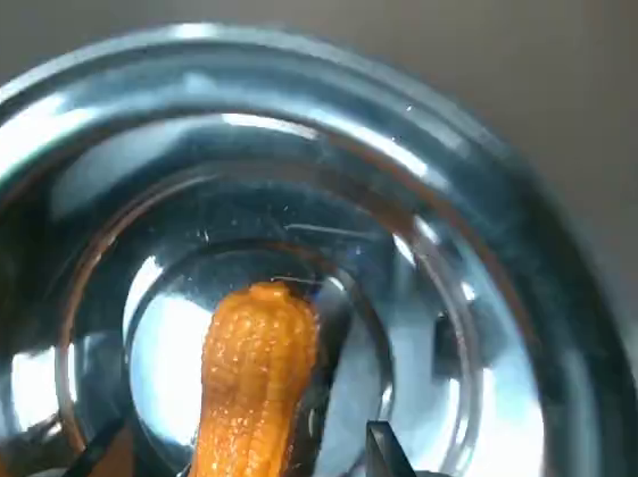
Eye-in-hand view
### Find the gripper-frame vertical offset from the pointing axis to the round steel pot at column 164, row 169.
Up by 9.6 centimeters.

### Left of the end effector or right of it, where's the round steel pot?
Left.

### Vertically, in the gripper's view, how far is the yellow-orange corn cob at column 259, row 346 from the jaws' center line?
Up by 2.5 centimeters.

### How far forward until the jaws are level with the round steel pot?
Approx. 5.3 centimeters.

